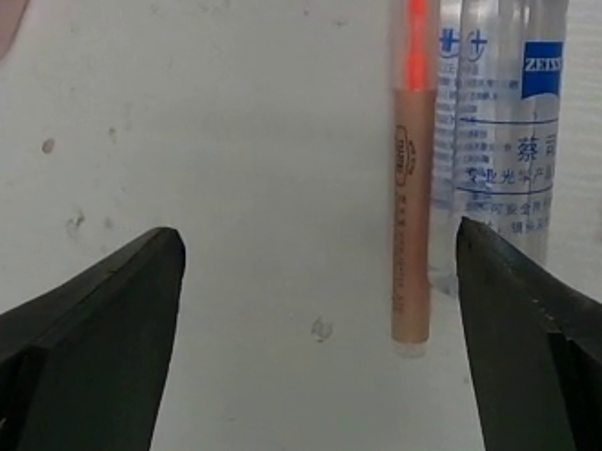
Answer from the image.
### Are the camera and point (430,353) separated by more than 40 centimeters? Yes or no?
no

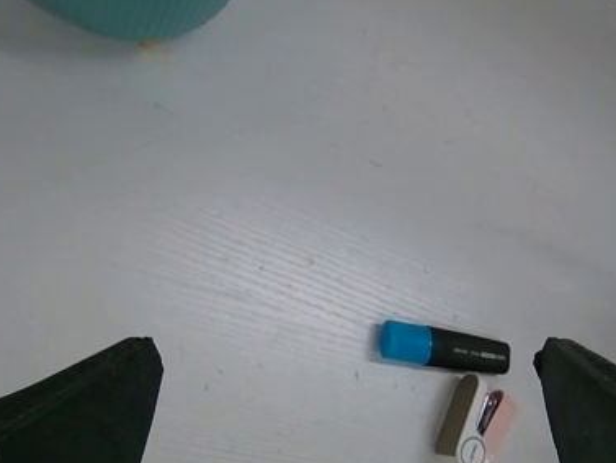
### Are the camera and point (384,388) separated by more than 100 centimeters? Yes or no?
no

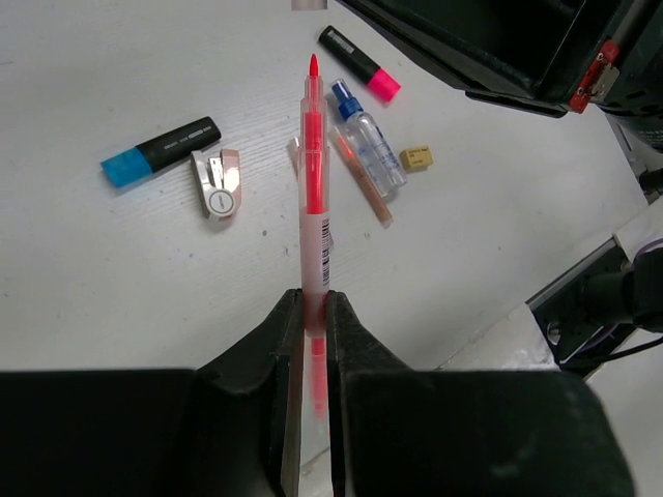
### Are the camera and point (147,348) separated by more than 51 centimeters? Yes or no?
no

